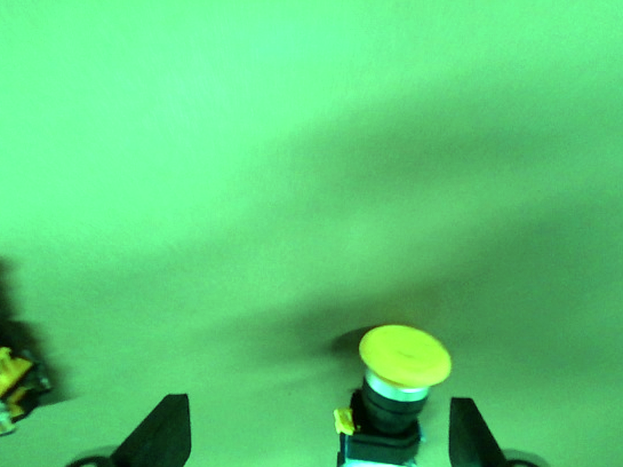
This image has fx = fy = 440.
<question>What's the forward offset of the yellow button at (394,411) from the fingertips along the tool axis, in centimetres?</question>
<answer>Approx. 2.2cm</answer>
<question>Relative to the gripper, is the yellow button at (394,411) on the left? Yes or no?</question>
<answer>No</answer>
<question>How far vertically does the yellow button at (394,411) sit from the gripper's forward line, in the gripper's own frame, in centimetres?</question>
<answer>1.3cm down</answer>
